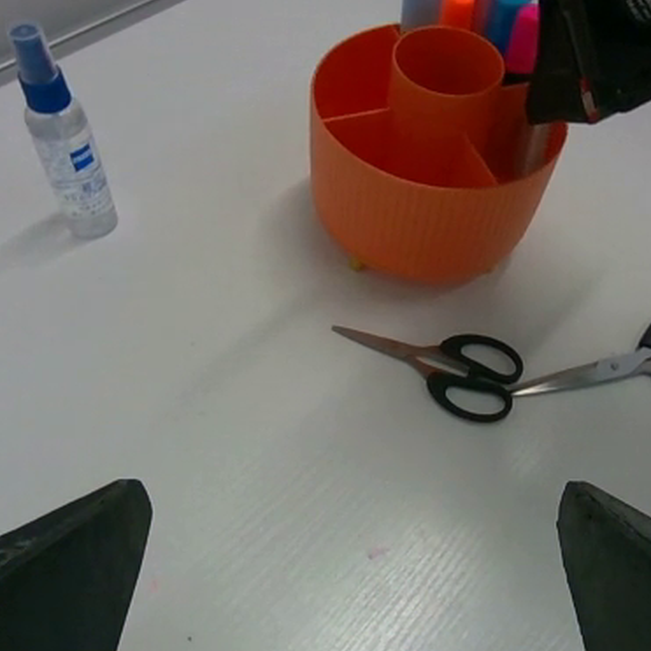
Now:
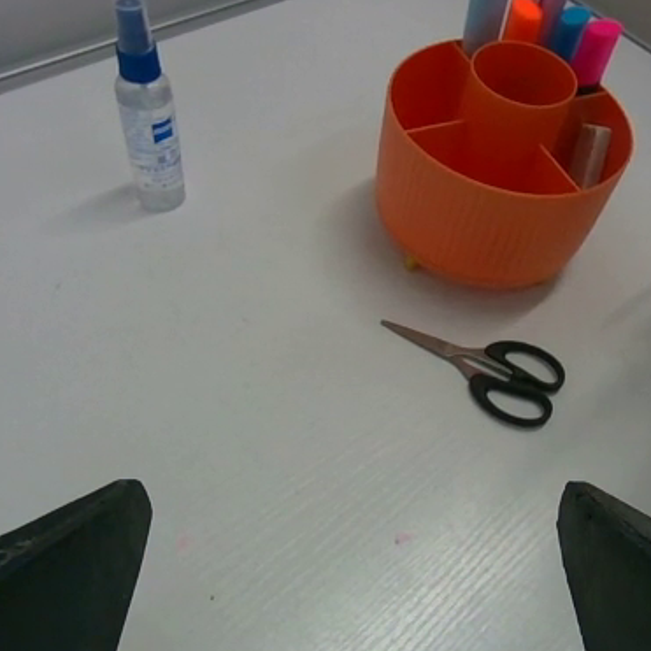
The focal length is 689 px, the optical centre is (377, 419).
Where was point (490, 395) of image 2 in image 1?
[449, 393]
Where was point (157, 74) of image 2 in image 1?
[67, 101]
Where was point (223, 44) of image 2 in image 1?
[139, 50]
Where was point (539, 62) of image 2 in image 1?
[463, 46]
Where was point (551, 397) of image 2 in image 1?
[511, 389]
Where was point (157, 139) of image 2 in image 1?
[77, 167]
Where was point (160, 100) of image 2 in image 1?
[75, 127]
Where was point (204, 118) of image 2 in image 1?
[127, 132]
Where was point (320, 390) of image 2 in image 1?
[276, 409]
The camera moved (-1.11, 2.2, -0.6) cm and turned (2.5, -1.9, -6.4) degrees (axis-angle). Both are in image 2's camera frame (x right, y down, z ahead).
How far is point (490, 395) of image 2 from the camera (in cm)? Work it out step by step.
In image 1: (449, 393)
Lens distortion: small
With the camera's turn undone = (449, 393) rotated by (-2.5, 1.9, 6.4) degrees = (473, 432)
Disparity in y = 432 - 395 = 37 px
Pixels from centre = 432 - 419 = 13 px
Depth = (focal length × move down - pixels from centre × move ahead) / disparity = (689 × 2.2 - 13 × (-0.6)) / 37 = (1515.8 - (-7.8)) / 37 = 1523.6 / 37 = 41.2 cm
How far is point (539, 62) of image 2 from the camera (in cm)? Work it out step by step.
In image 1: (463, 46)
Lens distortion: small
With the camera's turn undone = (463, 46) rotated by (-2.5, 1.9, 6.4) degrees = (523, 95)
Disparity in y = 95 - 62 = 33 px
Pixels from centre = 95 - 419 = -324 px
Depth = (focal length × move down - pixels from centre × move ahead) / disparity = (689 × 2.2 - (-324) × (-0.6)) / 33 = (1515.8 - 194.4) / 33 = 1321.4 / 33 = 40.0 cm
